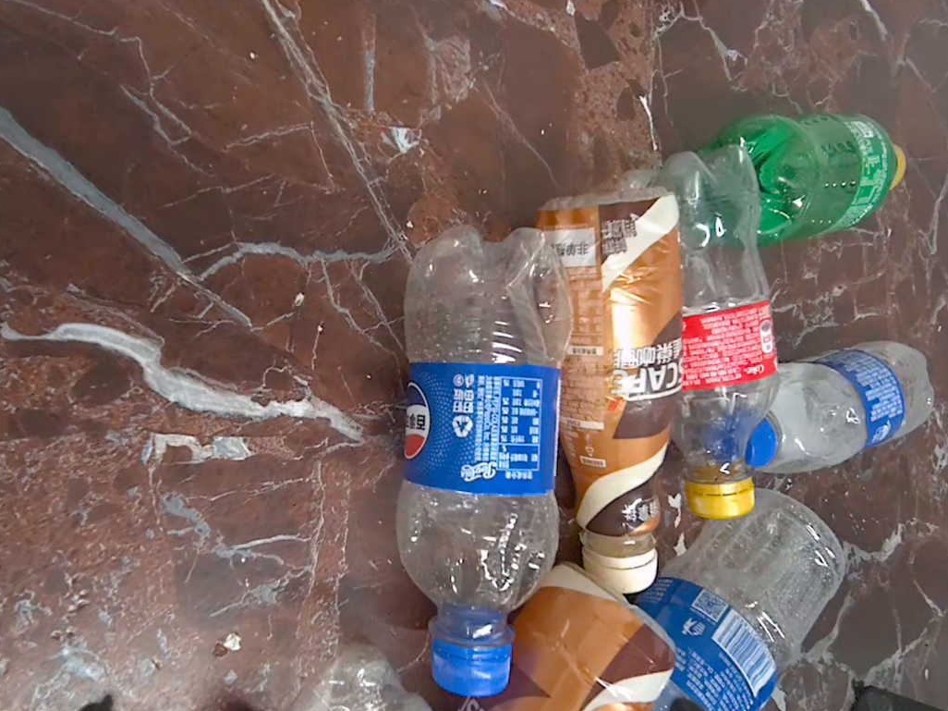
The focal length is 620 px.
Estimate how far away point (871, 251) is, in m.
0.443
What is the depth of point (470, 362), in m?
0.212
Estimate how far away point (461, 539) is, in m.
0.216
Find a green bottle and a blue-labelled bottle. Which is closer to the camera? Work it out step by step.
Green bottle: pixel (827, 162), depth: about 30.6 cm
Blue-labelled bottle: pixel (488, 300), depth: about 21.6 cm
Depths: 21.6 < 30.6
Answer: blue-labelled bottle
